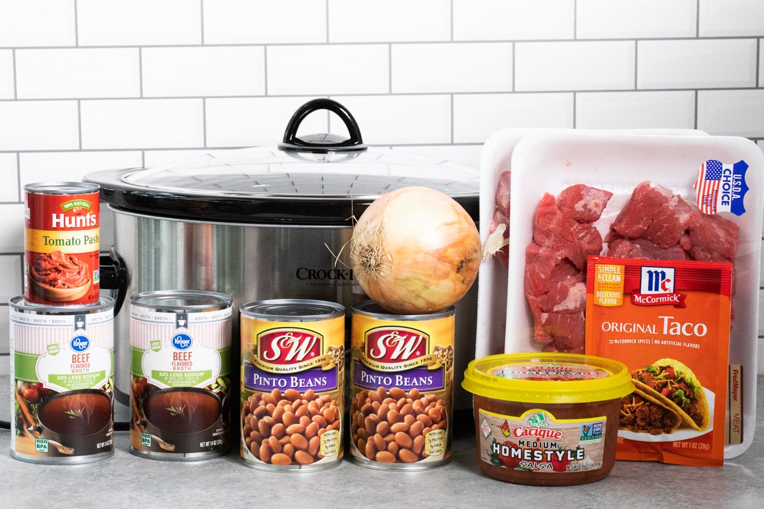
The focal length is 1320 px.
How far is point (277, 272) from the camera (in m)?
0.998
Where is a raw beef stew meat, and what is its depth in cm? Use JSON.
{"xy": [624, 239], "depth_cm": 99.3}
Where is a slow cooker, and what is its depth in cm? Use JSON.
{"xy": [265, 224], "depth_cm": 98.8}
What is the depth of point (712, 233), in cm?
97.9
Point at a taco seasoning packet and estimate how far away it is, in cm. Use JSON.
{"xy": [664, 352], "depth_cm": 97.5}
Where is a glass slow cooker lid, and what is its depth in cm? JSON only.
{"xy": [283, 179], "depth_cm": 102.9}
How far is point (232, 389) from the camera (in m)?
1.006
